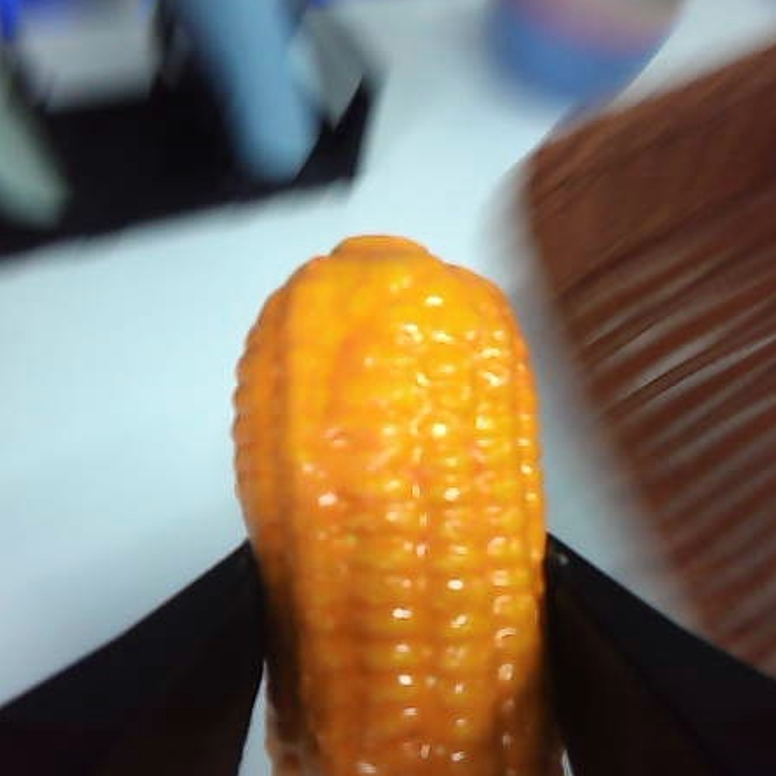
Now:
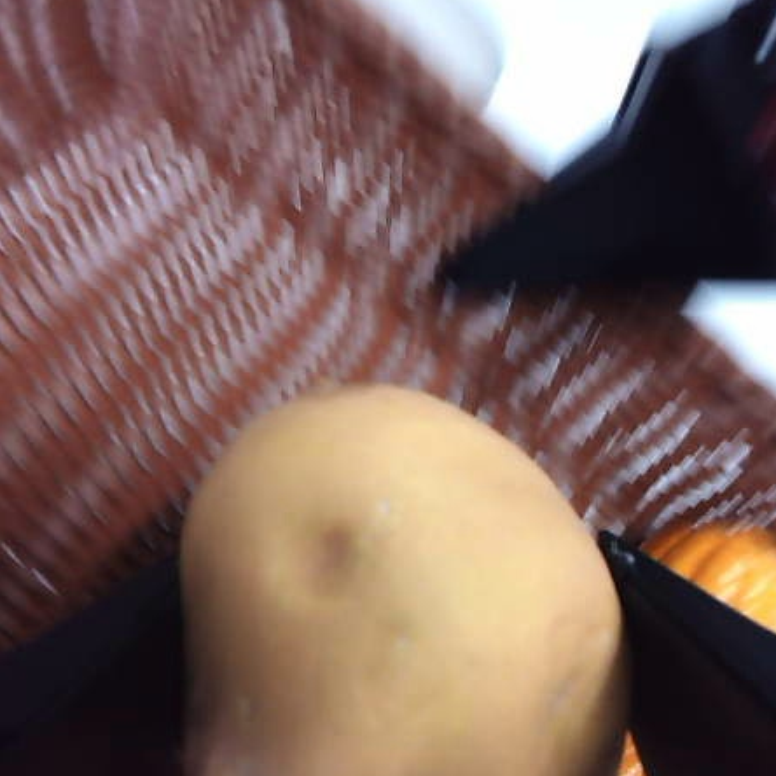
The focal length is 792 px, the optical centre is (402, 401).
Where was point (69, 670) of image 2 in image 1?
on the gripper
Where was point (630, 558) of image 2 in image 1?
on the gripper
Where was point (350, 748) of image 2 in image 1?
out of view
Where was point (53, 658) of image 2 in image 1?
on the gripper
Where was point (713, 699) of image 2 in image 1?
on the gripper
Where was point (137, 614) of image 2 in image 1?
on the gripper
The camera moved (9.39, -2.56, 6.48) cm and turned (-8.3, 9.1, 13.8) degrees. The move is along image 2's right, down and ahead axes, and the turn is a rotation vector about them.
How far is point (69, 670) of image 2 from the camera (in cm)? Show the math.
Match in image 1: it moves with the camera, so can't triangulate
Depth by eye ≈ 8.7 cm
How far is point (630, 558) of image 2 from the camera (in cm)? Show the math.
Match in image 1: it moves with the camera, so can't triangulate
Depth by eye ≈ 11.8 cm
